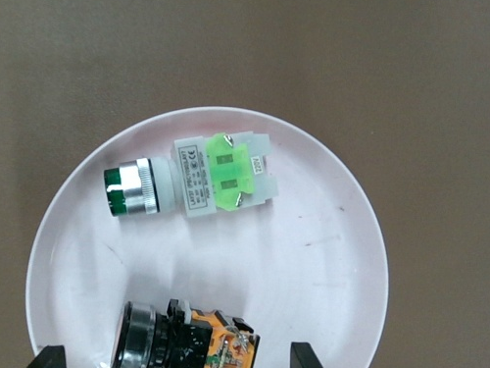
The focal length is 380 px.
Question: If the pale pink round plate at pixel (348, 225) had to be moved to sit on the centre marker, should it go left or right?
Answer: Left

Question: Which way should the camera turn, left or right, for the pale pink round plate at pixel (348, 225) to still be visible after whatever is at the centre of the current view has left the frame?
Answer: Right

